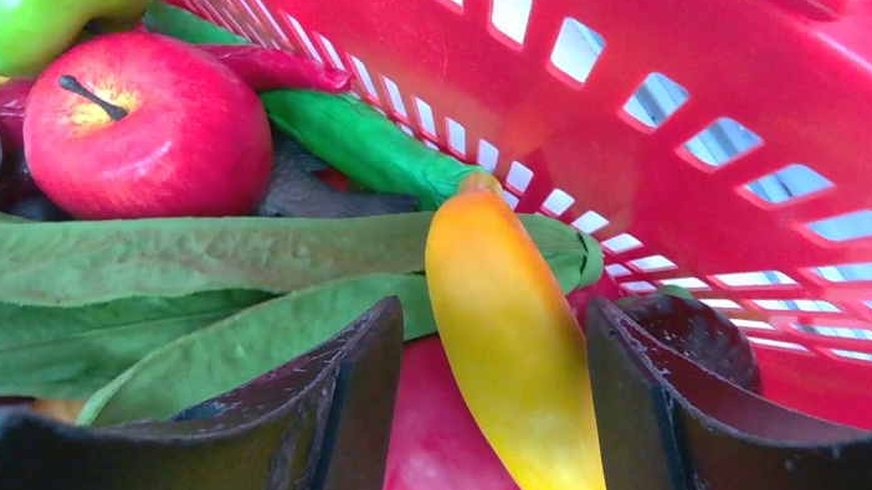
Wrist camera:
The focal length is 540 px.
The along-axis distance from the fingertips to the dark red apple at <145, 124> works out to 6.4 cm.
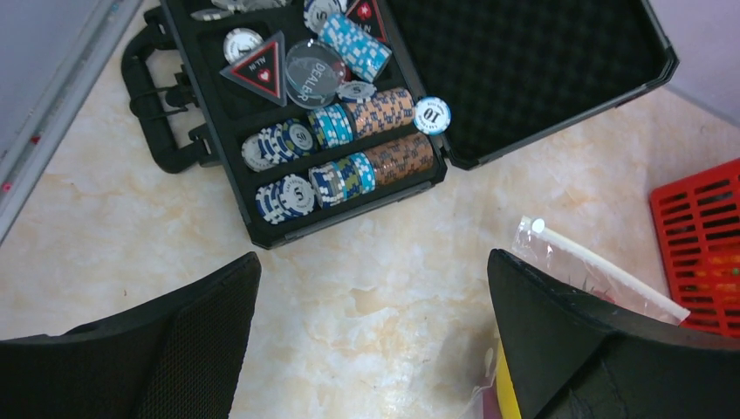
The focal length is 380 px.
The along-axis distance from the fingertips to the black case at <531, 65> works out to 27.4 cm.
